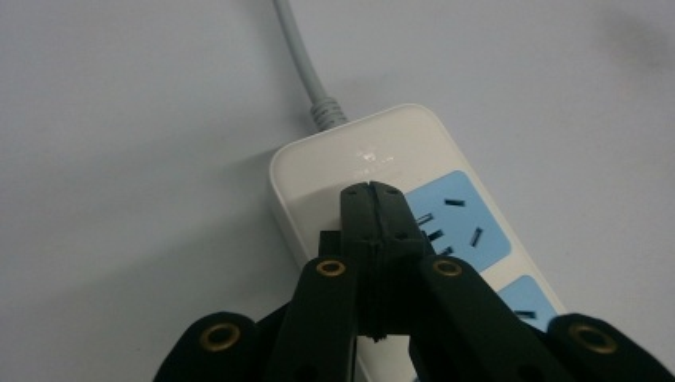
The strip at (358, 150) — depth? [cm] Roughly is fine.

12 cm

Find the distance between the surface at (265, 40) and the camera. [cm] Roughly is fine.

17 cm

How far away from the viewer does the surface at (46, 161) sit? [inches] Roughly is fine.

5 in

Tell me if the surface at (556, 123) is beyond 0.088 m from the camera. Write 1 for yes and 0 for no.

1

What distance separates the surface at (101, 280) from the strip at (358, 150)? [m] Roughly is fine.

0.10 m

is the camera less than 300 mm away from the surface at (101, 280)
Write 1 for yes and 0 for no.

1

